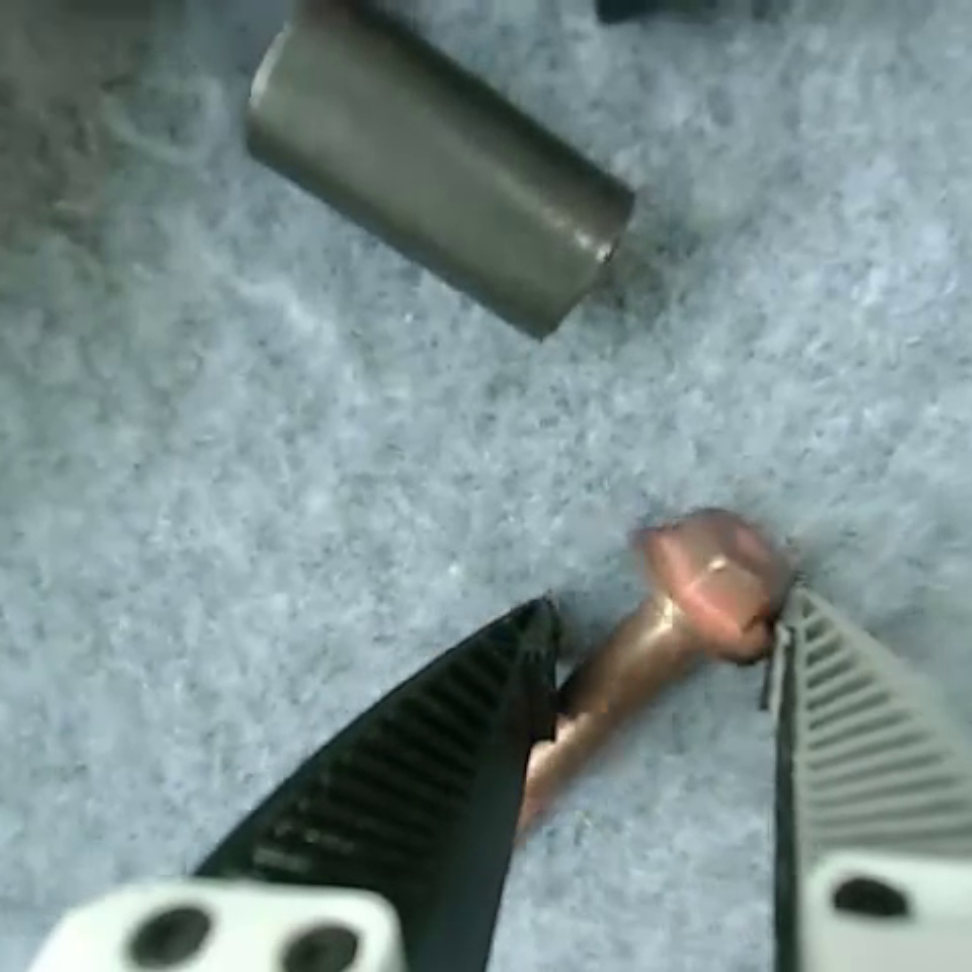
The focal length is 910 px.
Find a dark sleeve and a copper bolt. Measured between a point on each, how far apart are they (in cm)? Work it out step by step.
Dark sleeve: pixel (434, 165), depth ≈ 8.3 cm
Copper bolt: pixel (661, 628), depth ≈ 11.4 cm
Offset in the image plane ≈ 5.2 cm
Depth offset = 11.4 − 8.3 = 3.1 cm
Distance = √(offset in the image plane² + depth offset²) = √(5.2² + 3.1²) = 6.1 cm
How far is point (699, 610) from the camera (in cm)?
10.7
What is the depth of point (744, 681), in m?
0.12
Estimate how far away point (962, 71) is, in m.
0.09
